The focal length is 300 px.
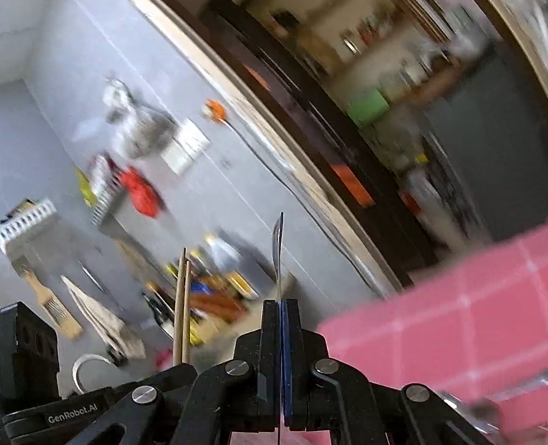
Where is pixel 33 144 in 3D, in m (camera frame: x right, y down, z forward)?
(-1.058, -0.356, 0.947)

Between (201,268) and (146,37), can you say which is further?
(201,268)

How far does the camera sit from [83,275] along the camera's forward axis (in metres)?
0.915

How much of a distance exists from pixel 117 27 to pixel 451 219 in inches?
70.28

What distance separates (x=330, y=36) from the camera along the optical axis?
1684mm

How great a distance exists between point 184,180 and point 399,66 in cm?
158.4

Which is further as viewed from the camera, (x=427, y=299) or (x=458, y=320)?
(x=427, y=299)

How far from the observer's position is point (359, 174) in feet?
4.734

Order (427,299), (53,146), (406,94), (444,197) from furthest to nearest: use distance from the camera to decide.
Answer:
(406,94) > (444,197) > (53,146) > (427,299)

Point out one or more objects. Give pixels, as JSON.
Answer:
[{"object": "table knife", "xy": [279, 246]}, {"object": "chopsticks", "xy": [182, 303]}]

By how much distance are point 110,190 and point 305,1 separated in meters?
1.743

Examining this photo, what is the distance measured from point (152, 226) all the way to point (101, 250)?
9.41 inches

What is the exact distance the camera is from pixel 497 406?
0.563ft

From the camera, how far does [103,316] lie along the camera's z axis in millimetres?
829

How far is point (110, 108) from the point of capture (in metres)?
0.750

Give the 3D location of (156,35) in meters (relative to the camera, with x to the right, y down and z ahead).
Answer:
(-0.342, -0.550, 0.688)

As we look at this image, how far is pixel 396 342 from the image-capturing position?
0.344 meters

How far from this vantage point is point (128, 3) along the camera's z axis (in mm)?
657
